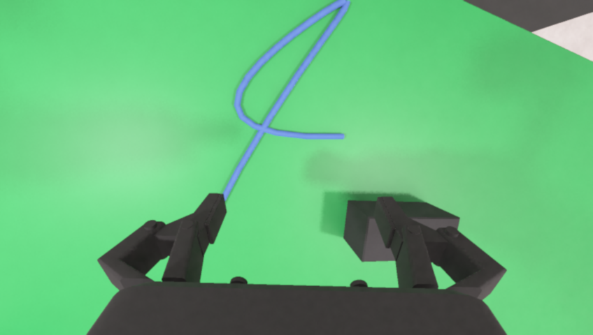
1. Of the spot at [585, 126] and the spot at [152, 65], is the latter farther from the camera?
no
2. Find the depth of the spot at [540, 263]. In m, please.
about 0.322 m
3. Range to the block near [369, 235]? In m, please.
about 0.211 m
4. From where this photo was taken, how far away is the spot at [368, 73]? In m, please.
about 0.233 m
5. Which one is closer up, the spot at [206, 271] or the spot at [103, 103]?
the spot at [103, 103]
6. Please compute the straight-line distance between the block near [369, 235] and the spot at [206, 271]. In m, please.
about 0.166 m
